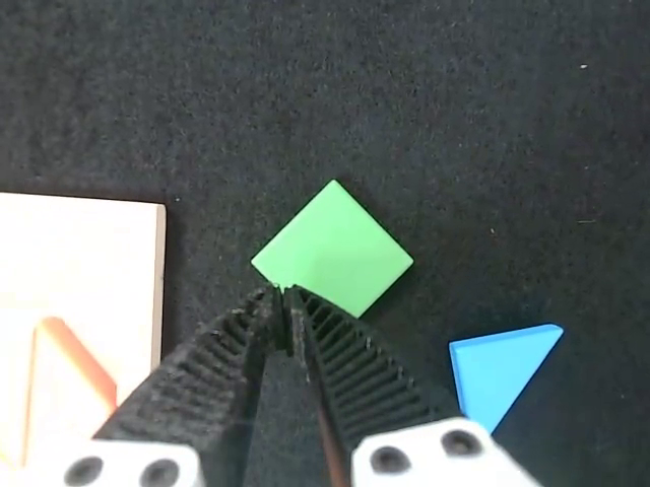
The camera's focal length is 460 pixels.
(1) Please tell me the depth of the green square at (334, 249) as seen from the camera. Answer in m. Return JSON.
Solution: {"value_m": 0.138}
(2) i need the depth for the light blue triangle at (503, 370)
Answer in m. Return JSON.
Solution: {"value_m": 0.142}
(3) How far away does point (164, 182) sit from the point where this was shot? Answer in m. Return JSON.
Solution: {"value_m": 0.145}
(4) Where along the depth axis is point (362, 116), counting from the camera? Answer in m. Return JSON.
Solution: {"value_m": 0.146}
(5) Can you estimate how far the green square at (334, 249) is from the light blue triangle at (503, 370)? Answer in m. Return JSON.
Solution: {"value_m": 0.064}
(6) From the camera, how far is point (635, 328)? Answer in m. Return JSON.
Solution: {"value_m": 0.150}
(7) What is the depth value of point (372, 281)? Answer in m. Return JSON.
Solution: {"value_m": 0.138}
